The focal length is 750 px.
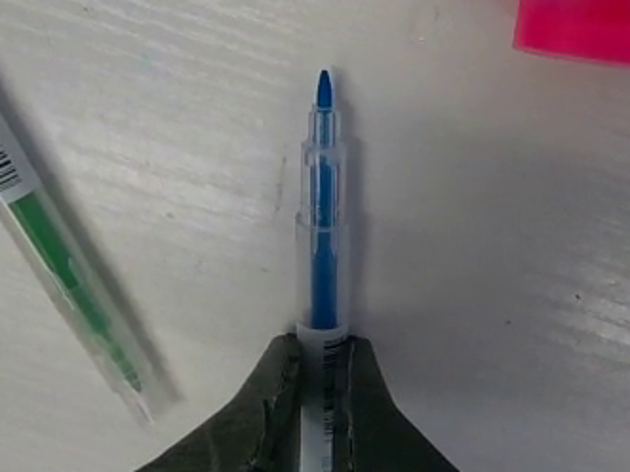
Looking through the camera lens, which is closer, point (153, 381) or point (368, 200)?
point (368, 200)

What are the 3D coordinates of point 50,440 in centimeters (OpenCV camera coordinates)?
(-5.9, 4.6, 16.8)

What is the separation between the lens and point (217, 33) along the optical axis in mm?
125

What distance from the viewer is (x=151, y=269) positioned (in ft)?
0.48

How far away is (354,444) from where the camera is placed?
0.09 metres

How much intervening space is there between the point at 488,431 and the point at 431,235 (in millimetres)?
47

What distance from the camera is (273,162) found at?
133 millimetres

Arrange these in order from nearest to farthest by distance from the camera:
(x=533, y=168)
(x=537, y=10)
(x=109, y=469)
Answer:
(x=537, y=10) < (x=533, y=168) < (x=109, y=469)

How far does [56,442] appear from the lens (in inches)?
6.61

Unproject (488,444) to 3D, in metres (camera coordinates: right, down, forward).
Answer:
(0.036, 0.044, 0.154)

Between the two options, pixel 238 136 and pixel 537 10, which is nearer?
pixel 537 10

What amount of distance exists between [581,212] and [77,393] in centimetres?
11.0

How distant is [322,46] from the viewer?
0.405ft

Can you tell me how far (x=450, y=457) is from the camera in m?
0.16

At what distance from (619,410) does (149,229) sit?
0.326ft

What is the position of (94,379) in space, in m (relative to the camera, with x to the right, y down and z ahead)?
(-0.047, 0.030, 0.159)

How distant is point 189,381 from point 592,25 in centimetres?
10.3

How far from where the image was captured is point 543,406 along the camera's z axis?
148 millimetres

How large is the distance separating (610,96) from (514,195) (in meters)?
0.02

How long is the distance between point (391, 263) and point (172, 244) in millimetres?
41

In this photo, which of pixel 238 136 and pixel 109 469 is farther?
pixel 109 469

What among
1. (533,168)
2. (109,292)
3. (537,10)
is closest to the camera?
(537,10)

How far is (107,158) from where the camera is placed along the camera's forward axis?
0.14 meters
